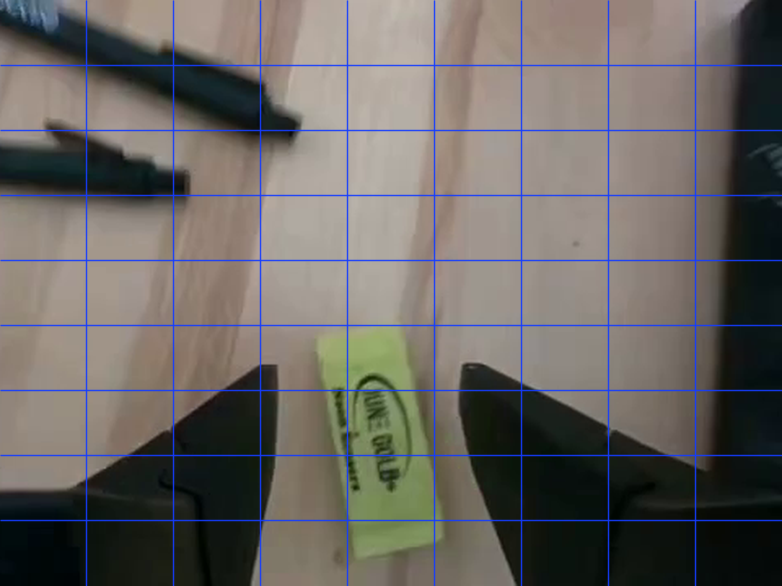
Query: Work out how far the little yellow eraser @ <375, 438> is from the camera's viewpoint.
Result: 4.7 inches
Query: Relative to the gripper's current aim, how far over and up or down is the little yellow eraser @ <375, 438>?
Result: 0.1 inches right / 0.7 inches down
